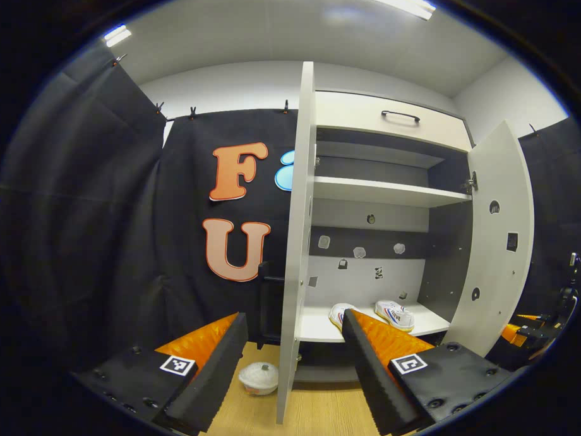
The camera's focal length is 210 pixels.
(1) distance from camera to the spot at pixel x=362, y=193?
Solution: 58.1 cm.
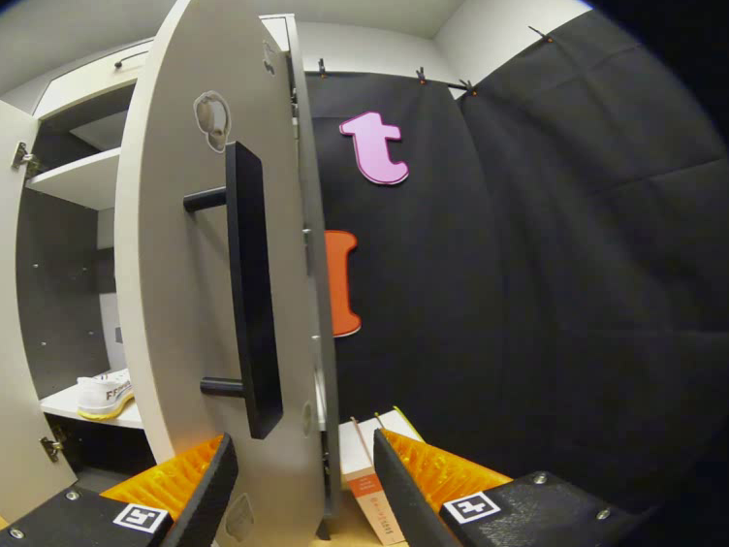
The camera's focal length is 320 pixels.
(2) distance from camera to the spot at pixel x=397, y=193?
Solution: 79.0 cm.
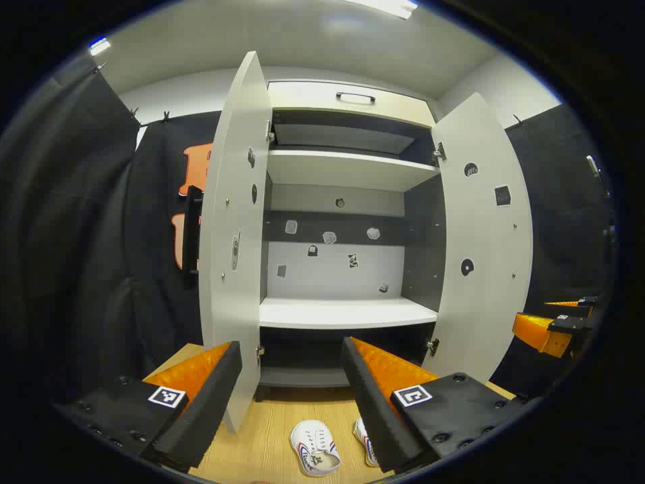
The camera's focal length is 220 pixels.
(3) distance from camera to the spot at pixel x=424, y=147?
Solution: 60.3 cm.
